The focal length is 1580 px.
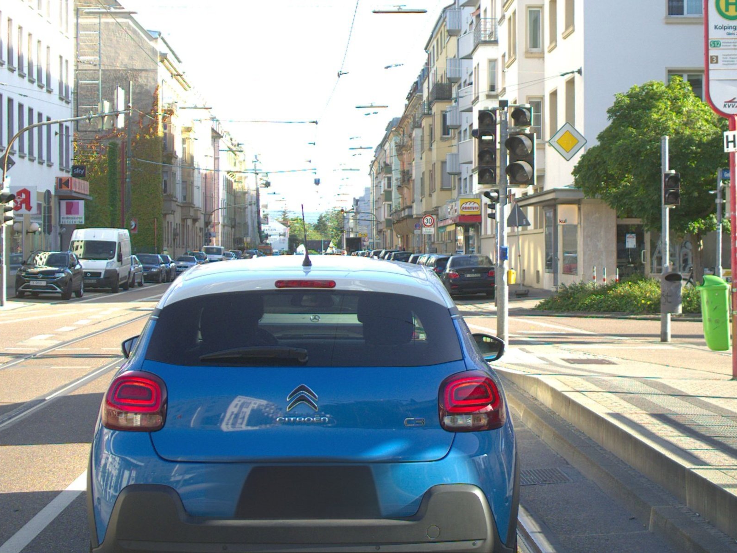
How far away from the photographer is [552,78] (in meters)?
56.7

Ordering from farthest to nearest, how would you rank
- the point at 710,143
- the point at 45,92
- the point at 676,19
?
1. the point at 45,92
2. the point at 676,19
3. the point at 710,143

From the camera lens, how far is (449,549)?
19.1ft

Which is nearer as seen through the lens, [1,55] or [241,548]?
[241,548]

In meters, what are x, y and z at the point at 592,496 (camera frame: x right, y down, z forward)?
(1.39, 1.35, 9.80)

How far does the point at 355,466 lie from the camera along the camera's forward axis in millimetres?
5825

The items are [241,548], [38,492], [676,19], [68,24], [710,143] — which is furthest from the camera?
[68,24]

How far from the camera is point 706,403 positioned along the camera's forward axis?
1272 cm

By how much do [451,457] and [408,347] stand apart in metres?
0.44

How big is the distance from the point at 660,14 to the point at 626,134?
9337mm

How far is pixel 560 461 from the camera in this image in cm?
1146

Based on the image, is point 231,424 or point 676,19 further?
point 676,19

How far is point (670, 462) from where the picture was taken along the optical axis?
363 inches

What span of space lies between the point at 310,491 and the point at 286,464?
0.42ft

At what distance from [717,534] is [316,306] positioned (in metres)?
2.88

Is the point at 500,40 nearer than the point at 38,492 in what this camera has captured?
No

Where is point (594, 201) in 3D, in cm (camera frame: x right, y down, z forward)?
(692, -228, 4844)

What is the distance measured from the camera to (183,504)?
5719 millimetres

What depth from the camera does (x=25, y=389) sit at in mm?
17281

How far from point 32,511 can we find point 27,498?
44 centimetres

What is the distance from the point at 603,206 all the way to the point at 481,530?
1695 inches

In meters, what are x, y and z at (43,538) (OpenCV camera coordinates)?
(-1.71, 1.37, 8.28)

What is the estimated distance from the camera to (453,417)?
5.97m
